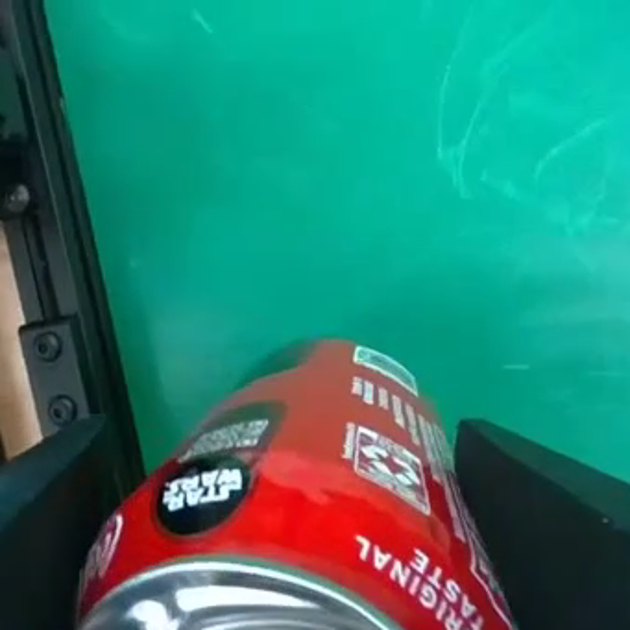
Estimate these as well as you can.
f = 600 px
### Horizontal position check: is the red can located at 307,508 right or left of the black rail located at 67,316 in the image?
Right.

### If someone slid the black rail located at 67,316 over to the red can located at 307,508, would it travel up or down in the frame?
Down.

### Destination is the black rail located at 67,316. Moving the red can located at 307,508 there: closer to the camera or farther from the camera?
Farther.

